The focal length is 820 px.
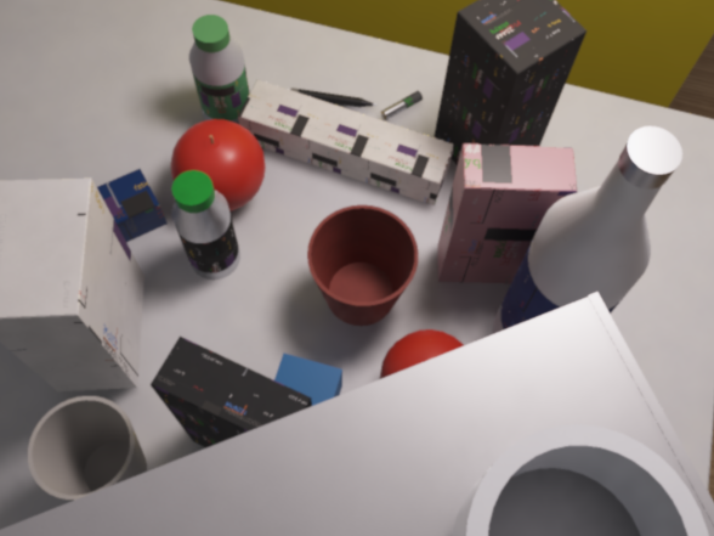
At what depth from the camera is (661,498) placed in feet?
1.03

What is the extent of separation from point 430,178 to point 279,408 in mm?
293

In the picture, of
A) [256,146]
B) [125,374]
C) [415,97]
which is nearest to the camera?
[125,374]

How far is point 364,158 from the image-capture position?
0.73 meters

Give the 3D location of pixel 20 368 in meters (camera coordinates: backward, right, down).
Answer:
(-0.692, -0.277, 0.083)

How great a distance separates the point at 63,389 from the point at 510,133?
426mm

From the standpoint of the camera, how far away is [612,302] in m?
0.55

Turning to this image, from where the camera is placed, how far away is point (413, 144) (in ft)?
2.42

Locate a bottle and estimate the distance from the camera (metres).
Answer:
(204,226), 0.642 metres

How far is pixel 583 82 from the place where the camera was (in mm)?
1157

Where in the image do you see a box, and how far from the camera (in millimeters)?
(62, 285), 539 millimeters

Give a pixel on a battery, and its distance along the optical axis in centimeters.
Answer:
(401,105), 79.4 centimeters

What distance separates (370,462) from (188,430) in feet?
0.99

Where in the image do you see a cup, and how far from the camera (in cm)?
(362, 261), 73.1 cm

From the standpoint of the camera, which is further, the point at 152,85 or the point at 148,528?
the point at 152,85

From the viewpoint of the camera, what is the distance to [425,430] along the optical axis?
362 millimetres

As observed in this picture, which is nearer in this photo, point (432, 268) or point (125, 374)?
point (125, 374)

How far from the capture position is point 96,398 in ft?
1.94

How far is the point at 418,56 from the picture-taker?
2.726 ft

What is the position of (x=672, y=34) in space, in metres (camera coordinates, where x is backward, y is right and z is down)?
(-1.030, 0.406, -0.301)

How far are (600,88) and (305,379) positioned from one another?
2.410 feet
